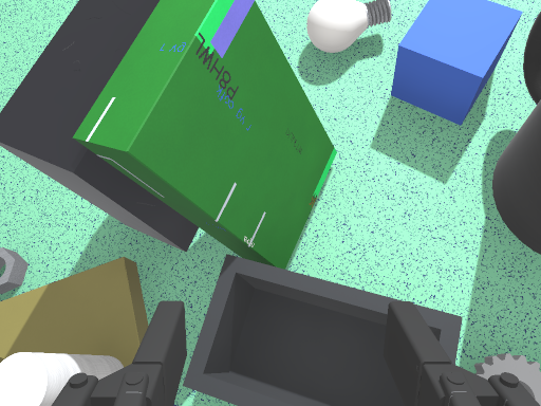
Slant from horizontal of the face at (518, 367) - 0 deg
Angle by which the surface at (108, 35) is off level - 0 deg
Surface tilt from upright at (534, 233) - 0 deg
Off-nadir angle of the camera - 23 deg
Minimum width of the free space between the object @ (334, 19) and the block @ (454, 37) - 2.5 centimeters
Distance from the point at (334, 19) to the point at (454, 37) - 7.9 centimeters
